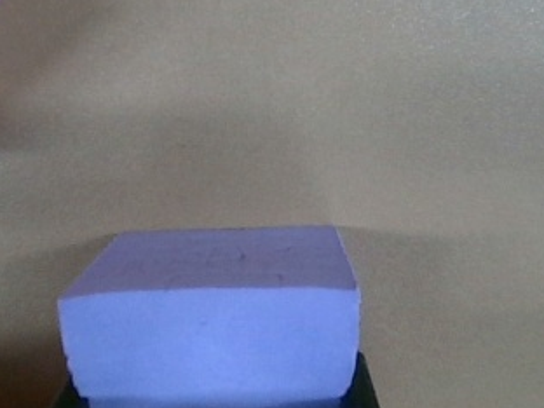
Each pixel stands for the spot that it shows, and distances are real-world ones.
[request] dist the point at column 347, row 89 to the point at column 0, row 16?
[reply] Approximately 95 mm.
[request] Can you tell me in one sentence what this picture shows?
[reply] A bluish-purple block sits at the bottom of the view, with dark gripper parts just visible beside it, against a plain brownish-grey surface.
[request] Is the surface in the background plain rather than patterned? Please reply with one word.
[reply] Yes
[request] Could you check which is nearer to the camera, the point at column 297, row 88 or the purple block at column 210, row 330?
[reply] The purple block at column 210, row 330.
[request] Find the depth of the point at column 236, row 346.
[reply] Approximately 130 mm.
